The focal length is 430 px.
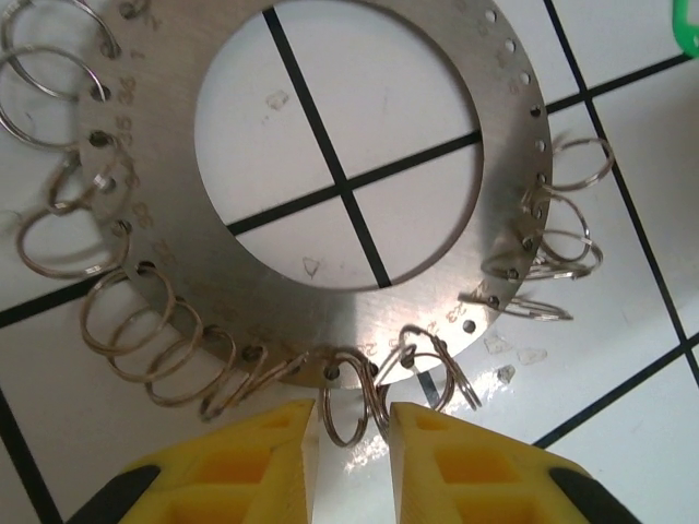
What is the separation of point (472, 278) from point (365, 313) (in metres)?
0.036

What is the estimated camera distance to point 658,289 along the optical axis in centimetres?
15.7

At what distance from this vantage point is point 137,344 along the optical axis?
10.8 centimetres

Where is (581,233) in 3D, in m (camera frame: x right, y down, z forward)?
(0.082, -0.011, 0.150)

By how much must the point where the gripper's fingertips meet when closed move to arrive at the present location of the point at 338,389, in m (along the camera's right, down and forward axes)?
(-0.004, 0.001, 0.027)

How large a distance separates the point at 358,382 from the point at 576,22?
0.150 m

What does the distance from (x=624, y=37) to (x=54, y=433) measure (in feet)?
0.736

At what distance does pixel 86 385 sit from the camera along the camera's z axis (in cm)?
10.5

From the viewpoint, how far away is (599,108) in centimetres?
15.6

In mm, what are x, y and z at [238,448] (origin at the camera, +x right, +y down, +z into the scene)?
(-18, 31, 71)

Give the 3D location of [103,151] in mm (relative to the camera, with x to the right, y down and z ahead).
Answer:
(-61, -28, 107)

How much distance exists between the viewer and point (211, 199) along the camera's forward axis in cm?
11.6

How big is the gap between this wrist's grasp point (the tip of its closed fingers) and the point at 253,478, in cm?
2.6

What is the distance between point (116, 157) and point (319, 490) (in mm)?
103

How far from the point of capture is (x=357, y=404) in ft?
0.403

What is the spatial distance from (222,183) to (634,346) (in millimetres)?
149

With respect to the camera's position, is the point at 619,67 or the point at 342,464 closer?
the point at 342,464

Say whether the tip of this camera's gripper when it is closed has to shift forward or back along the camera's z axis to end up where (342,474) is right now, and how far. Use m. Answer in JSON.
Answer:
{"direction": "forward", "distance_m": 0.026}

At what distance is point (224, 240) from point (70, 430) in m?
0.059

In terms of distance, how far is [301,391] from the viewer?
11.8 centimetres

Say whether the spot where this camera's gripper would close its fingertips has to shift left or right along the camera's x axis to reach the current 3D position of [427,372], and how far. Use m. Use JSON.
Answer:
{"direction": "right", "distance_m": 0.023}

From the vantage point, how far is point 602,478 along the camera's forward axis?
14.4 cm

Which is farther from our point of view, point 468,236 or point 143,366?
point 468,236

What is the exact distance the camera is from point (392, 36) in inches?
5.32

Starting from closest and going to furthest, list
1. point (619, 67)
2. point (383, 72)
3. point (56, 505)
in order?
point (56, 505) < point (383, 72) < point (619, 67)

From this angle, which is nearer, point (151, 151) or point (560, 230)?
point (151, 151)

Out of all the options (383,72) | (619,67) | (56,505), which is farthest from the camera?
(619,67)
